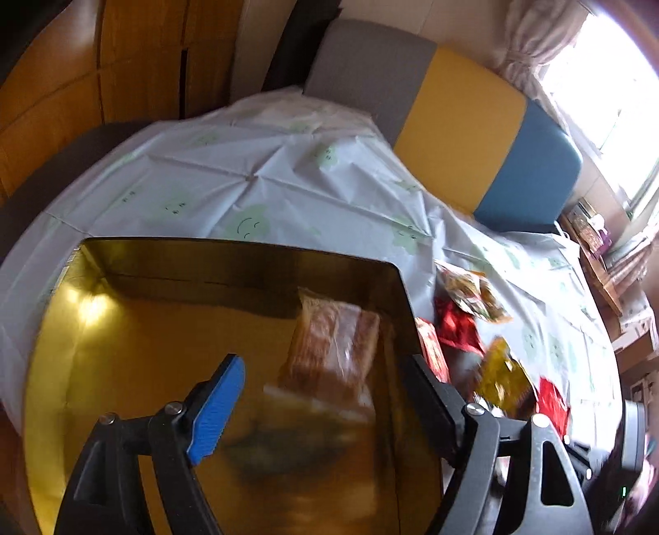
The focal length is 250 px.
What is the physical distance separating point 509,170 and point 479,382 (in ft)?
2.90

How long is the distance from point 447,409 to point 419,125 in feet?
2.94

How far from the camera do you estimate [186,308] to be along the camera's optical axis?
0.19 m

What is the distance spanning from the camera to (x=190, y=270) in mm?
191

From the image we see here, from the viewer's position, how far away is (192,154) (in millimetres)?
309

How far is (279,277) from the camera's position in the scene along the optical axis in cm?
20.4

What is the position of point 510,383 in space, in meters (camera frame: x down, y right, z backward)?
(0.090, 0.174, -0.176)

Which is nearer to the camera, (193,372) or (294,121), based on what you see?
(193,372)

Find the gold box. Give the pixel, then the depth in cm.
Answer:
(123, 371), 14.6 cm

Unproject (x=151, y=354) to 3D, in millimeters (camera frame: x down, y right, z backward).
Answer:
(53, -136, -162)

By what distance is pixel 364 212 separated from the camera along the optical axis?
30.7 cm

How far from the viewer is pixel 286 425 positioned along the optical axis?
16.0cm

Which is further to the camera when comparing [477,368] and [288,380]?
[477,368]

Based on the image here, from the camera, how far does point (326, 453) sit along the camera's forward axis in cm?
15.4

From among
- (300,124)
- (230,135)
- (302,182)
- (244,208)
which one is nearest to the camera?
(244,208)

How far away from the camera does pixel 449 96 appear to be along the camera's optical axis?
1.912 ft

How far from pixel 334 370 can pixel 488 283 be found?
22.7cm

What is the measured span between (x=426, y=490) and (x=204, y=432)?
5.66 inches
